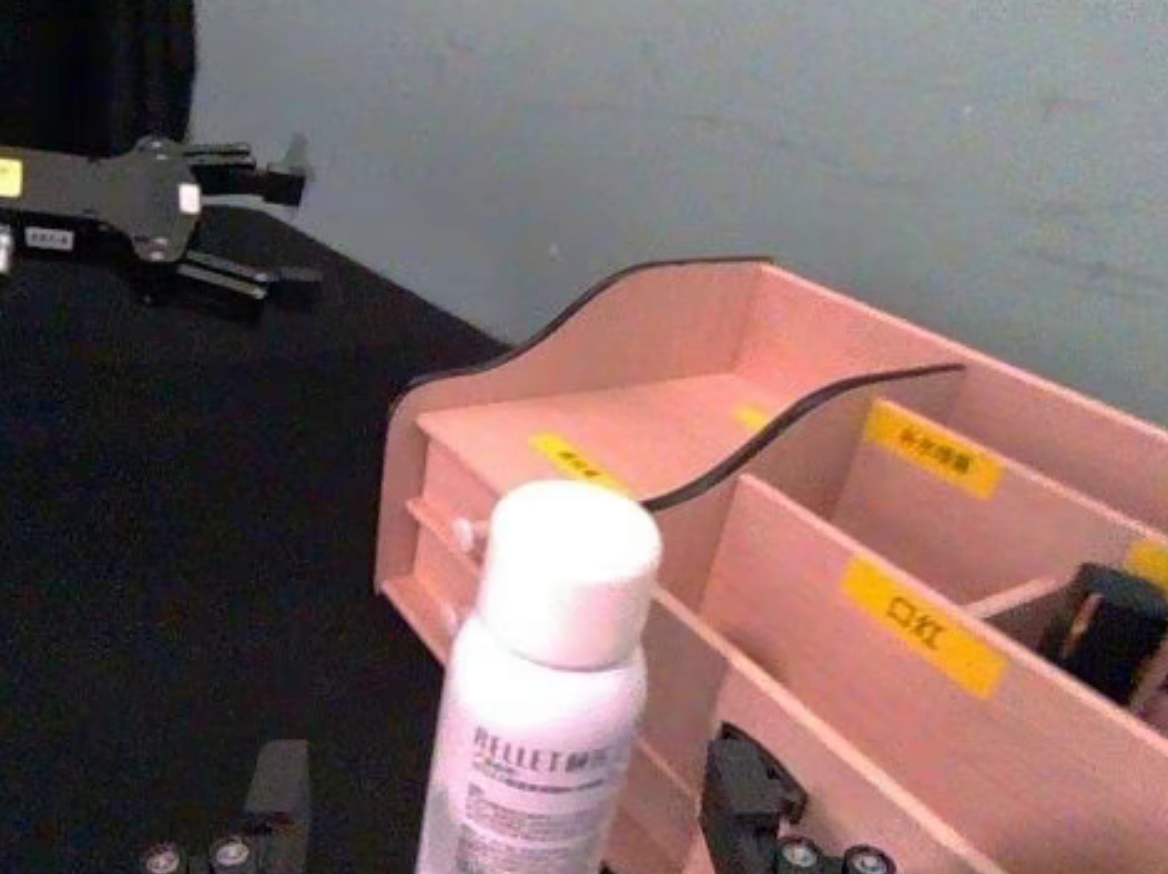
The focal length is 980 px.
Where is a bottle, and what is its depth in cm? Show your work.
Pixel: (544, 698)
Edge pixels: (440, 722), (629, 752)
Apparent span = √((629 − 440)² + (752 − 722)²) = 191 px
True span ≈ 4.1 cm
Distance from the camera = focal length × true span / apparent span = 980 × 4.1 / 191 = 21.0 cm
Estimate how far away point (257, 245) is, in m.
0.846
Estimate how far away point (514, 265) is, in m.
0.689
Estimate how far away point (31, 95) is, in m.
0.948
